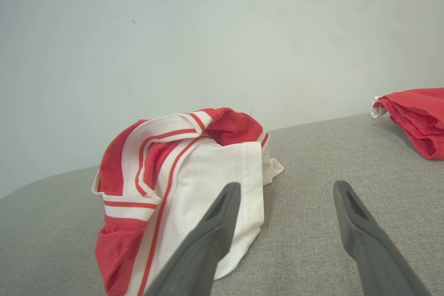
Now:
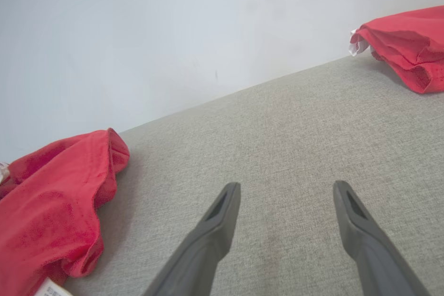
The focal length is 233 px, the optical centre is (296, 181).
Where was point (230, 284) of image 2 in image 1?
[269, 293]
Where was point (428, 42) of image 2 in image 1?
[436, 120]
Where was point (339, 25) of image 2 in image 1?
[363, 84]
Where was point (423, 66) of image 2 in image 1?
[431, 138]
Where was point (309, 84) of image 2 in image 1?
[335, 136]
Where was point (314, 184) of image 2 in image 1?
[337, 222]
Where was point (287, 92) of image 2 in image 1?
[316, 140]
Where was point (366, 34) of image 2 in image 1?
[387, 103]
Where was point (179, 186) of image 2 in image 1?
hidden
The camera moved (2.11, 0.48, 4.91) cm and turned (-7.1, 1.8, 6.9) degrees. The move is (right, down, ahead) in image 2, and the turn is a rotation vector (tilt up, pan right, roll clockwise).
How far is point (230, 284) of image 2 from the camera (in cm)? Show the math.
Same point in image 1: (269, 293)
Lens distortion: small
Corrected for the turn = (269, 293) rotated by (7.1, -1.8, -6.9) degrees = (274, 262)
Shift in x = 274 - 230 = 44 px
Pixels from centre = 274 - 296 = -22 px
Depth = (focal length * move right - pixels from centre * move ahead) / shift = (233 * 2.11 - (-22) * 4.91) / 44 = (491.63 - (-108.02)) / 44 = 599.65 / 44 = 13.6 cm
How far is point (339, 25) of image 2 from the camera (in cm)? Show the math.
Same point in image 1: (363, 84)
Lens distortion: small
Corrected for the turn = (363, 84) rotated by (7.1, -1.8, -6.9) degrees = (345, 42)
Shift in y = 42 - 25 = 17 px
Pixels from centre = 42 - 181 = -139 px
Depth = (focal length * move down - pixels from centre * move ahead) / shift = (233 * 0.48 - (-139) * 4.91) / 17 = (111.84 - (-682.49)) / 17 = 794.33 / 17 = 46.7 cm
